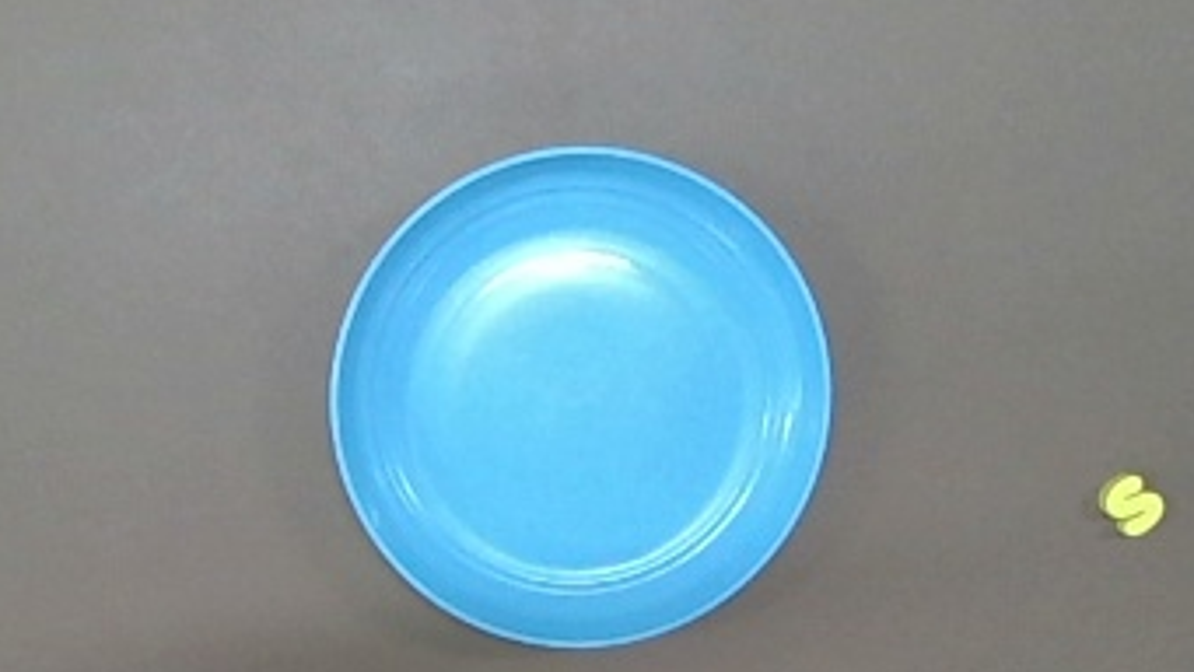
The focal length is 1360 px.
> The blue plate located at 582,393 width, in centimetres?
20 centimetres
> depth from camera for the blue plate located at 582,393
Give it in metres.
0.55 metres
